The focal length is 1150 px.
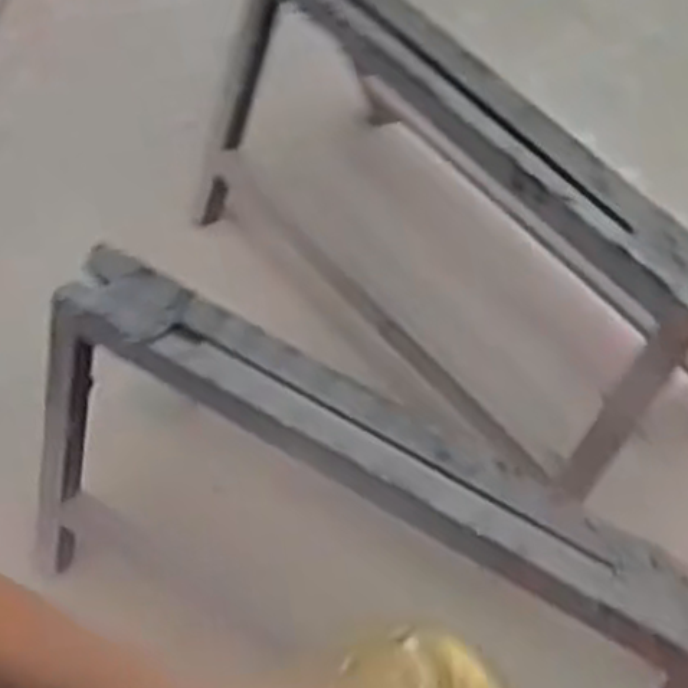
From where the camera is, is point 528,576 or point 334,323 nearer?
point 528,576

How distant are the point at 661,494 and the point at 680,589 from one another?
50.7cm

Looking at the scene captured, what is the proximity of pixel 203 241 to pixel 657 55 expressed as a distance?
37.27 inches

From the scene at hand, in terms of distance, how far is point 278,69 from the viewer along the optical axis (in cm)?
190.1

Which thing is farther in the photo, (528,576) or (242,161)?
(242,161)

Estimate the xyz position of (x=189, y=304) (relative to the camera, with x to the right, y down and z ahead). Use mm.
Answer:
(-175, -43, 1311)

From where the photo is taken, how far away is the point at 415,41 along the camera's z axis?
160.6 cm

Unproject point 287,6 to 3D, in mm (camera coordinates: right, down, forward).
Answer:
(-82, -470, 1693)

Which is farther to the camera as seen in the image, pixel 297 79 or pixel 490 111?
pixel 297 79

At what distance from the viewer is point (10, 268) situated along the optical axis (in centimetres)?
197.5

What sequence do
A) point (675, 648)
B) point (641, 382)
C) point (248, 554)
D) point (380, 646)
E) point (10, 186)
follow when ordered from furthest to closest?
point (10, 186) > point (248, 554) > point (641, 382) > point (675, 648) > point (380, 646)

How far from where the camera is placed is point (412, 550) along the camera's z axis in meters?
1.601

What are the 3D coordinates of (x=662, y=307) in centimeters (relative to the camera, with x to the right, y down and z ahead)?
(35.5, -3.8, 132.2)

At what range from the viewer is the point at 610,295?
64.00 inches

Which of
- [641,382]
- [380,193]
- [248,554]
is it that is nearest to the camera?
[641,382]

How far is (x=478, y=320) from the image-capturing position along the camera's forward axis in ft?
5.535

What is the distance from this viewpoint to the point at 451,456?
1.189 metres

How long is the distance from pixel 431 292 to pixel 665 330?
19.14 inches

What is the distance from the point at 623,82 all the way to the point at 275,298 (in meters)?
0.824

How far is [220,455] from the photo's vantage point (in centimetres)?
170.1

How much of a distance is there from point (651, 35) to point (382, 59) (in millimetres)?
912

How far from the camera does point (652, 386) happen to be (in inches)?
55.13

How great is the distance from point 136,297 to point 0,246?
2.676 ft
